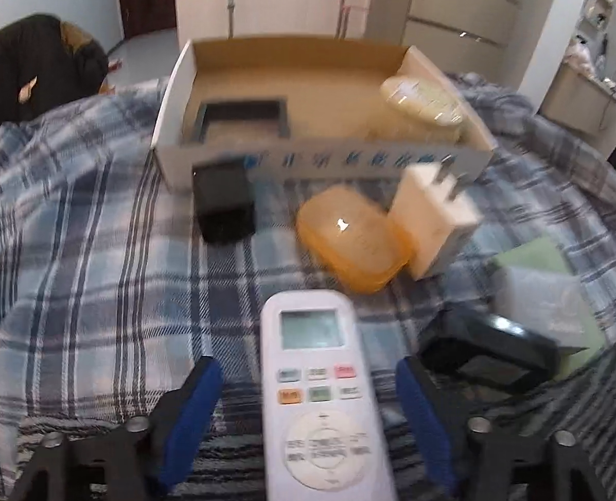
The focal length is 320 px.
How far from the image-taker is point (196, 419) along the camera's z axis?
0.266ft

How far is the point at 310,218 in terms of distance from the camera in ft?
0.54

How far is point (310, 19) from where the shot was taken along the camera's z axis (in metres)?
1.27

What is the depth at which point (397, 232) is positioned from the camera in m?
0.16

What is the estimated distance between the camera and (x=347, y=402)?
0.10 meters

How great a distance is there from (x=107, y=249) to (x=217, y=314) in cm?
8.6

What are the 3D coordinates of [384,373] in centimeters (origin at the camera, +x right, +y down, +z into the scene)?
(3.5, 5.5, 13.4)

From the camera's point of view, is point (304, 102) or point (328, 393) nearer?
point (328, 393)

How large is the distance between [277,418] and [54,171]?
0.24m

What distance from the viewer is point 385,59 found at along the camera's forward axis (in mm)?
304

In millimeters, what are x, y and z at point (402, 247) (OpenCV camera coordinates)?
(49, -2, 159)

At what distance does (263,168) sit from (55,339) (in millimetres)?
158

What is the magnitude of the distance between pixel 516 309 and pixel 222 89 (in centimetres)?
29.8

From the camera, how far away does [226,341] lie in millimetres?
137

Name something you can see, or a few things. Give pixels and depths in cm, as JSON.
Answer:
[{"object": "cardboard box", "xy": [323, 158], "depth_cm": 19.1}, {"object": "white plug adapter", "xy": [438, 218], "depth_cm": 14.1}, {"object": "white remote control", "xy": [323, 446], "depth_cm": 8.8}, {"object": "round lidded jar", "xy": [421, 103], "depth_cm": 20.5}, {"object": "orange case", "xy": [353, 245], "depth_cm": 15.7}, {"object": "black charger block", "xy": [223, 203], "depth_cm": 15.3}]

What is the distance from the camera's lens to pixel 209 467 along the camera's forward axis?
90 millimetres

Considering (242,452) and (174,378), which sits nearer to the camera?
(242,452)

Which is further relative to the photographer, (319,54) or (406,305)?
(319,54)
